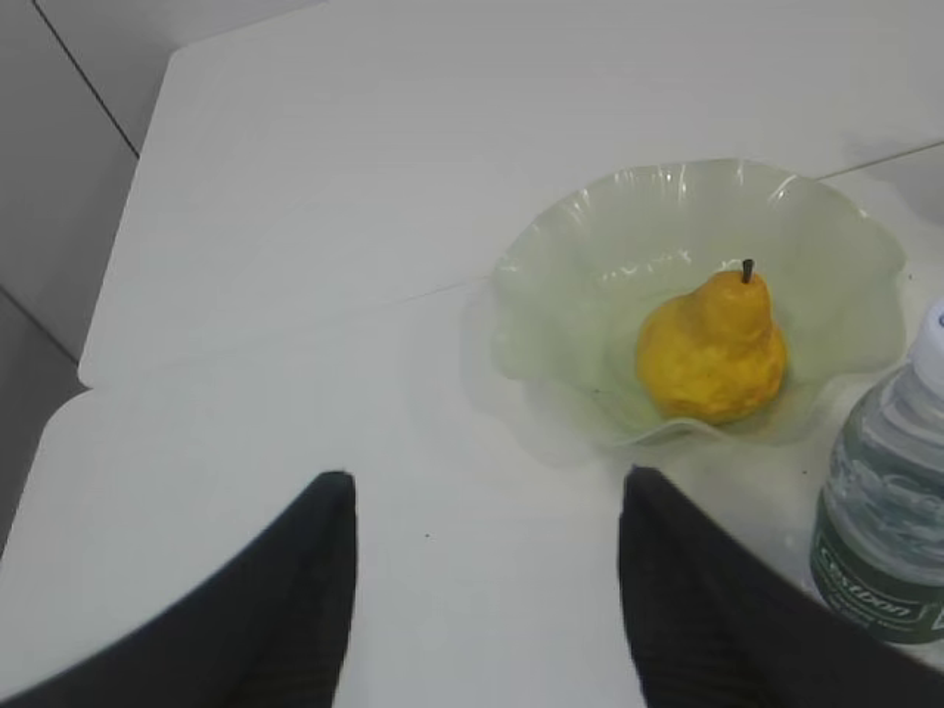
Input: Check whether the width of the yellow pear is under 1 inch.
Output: no
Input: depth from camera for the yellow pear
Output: approximately 13.8 inches
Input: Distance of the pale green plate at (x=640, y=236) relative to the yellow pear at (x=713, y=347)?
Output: approximately 5.6 inches
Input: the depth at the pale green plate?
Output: approximately 18.6 inches
